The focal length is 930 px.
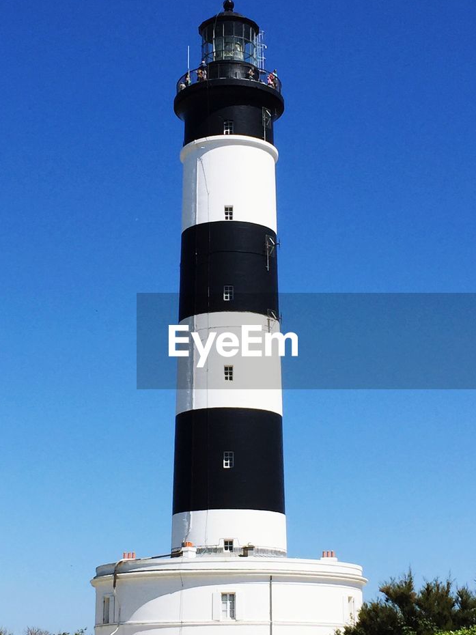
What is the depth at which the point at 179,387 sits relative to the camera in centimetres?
3410

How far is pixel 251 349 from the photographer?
110ft

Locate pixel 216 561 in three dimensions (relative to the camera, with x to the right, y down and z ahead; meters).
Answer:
(-0.73, 8.13, 30.79)

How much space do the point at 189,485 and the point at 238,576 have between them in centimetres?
366

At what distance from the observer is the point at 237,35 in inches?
1513

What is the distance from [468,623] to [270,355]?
16096 millimetres

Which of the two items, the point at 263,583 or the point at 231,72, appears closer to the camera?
the point at 263,583

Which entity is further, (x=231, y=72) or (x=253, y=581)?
(x=231, y=72)

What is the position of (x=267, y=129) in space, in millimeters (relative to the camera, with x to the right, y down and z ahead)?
(1169, -7491, 37265)

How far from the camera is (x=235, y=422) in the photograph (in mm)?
32543

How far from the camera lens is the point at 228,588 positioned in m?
30.8

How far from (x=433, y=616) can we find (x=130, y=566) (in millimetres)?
14626

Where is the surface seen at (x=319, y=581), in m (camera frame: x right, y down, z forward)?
(2.81, 9.11, 31.92)

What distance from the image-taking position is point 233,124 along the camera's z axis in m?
36.6

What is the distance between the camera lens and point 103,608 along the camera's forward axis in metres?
33.3

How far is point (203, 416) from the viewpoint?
32762 millimetres

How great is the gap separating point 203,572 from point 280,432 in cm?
587

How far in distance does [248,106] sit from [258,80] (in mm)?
1147

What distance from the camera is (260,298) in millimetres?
34250

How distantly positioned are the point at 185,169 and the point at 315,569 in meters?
16.1

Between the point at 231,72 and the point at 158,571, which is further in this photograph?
the point at 231,72
